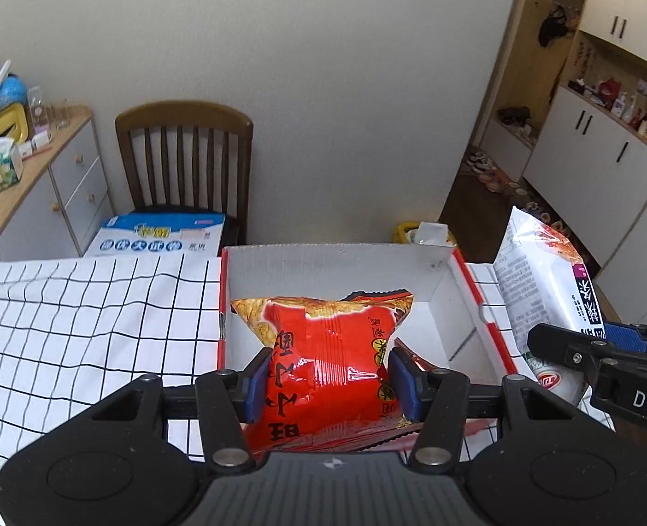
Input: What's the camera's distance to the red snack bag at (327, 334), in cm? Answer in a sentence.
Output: From the viewpoint of this photo, the red snack bag at (327, 334) is 12.9 centimetres away.
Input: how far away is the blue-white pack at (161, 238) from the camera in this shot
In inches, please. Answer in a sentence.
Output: In camera coordinates, the blue-white pack at (161, 238) has a depth of 35.8 inches.
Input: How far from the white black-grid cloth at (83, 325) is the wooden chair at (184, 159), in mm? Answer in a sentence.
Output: distance from the wooden chair at (184, 159) to the white black-grid cloth at (83, 325) is roughly 754 millimetres
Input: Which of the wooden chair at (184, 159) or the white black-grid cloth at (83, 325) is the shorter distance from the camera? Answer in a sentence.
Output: For the wooden chair at (184, 159) versus the white black-grid cloth at (83, 325), closer to the camera is the white black-grid cloth.
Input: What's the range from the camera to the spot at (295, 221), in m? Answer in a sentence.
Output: The z-distance from the camera to the spot at (295, 221) is 1.273 metres.
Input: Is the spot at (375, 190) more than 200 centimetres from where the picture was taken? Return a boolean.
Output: False
